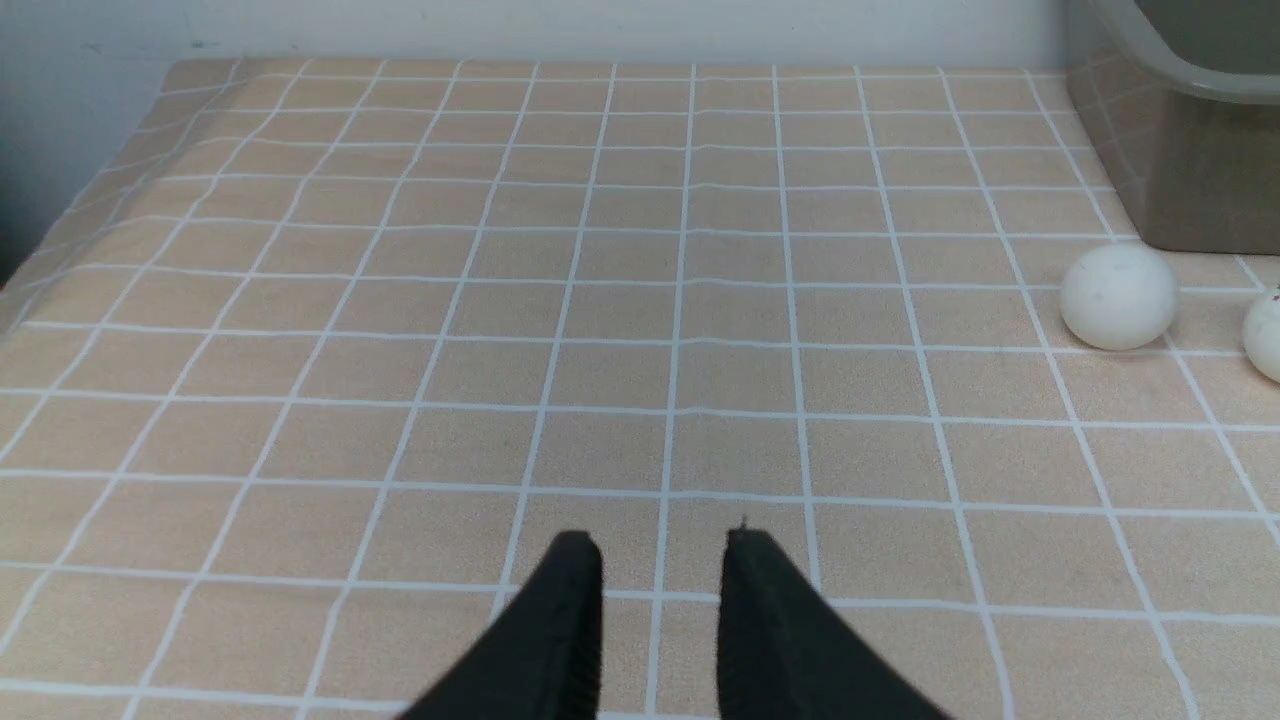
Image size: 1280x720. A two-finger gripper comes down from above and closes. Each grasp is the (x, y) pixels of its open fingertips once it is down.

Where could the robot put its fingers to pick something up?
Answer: [[1020, 279], [1205, 361]]

